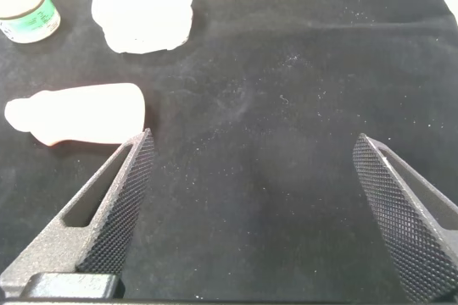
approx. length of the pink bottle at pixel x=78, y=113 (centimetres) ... 12.6
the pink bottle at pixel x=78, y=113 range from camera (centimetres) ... 22.7
